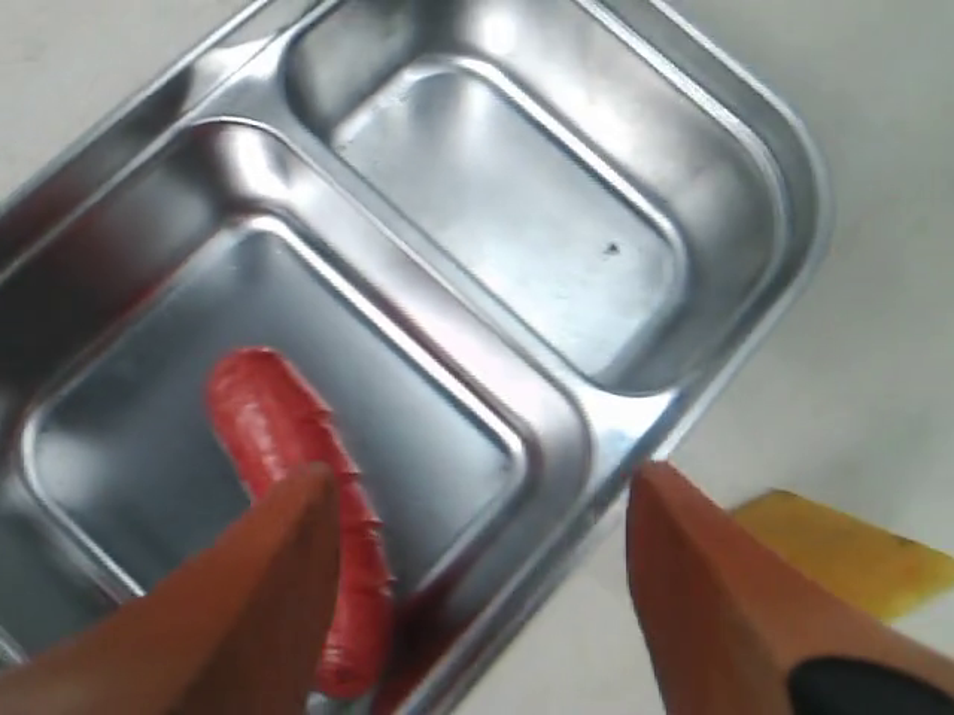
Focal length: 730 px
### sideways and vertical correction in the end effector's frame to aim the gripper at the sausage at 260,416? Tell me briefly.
It's 60 mm to the left and 22 mm down.

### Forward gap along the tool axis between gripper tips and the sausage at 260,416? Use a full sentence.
The approach depth from the fingertips to the sausage at 260,416 is about 77 mm.

